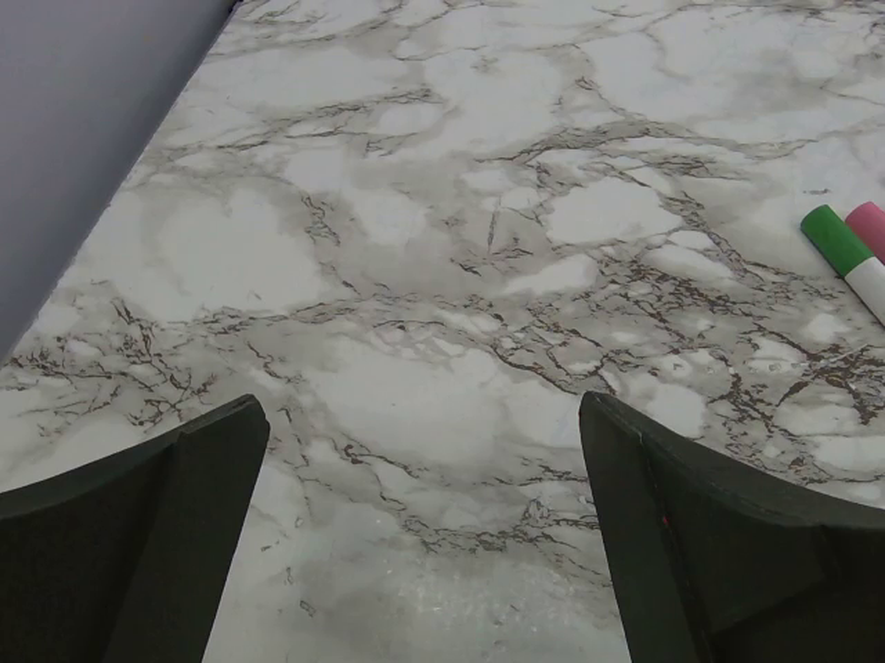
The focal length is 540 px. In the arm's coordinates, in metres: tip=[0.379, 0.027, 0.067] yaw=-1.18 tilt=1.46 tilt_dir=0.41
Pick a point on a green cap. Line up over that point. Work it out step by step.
Green cap: pixel (837, 242)
Going straight down, the gripper lands at: (446, 472)
Error right in the picture ≈ 0.157 m
Error up in the picture ≈ 0.080 m
Picture right, in the arm's axes = (cos(yaw), sin(yaw)) = (cos(-1.18), sin(-1.18)) = (0.381, -0.925)
Picture up, in the arm's axes = (-sin(yaw), cos(yaw)) = (0.925, 0.381)
Move = error right × picture right + error up × picture up = 0.157 × (0.381, -0.925) + 0.080 × (0.925, 0.381) = (0.134, -0.115) m
Target = tip + move = (0.379, 0.027) + (0.134, -0.115) = (0.513, -0.088) m
Length of the move = √(0.134² + (-0.115)²) = 0.177 m
Lined up already (within 0.02 m)? 0.177 ≥ 0.02, so no
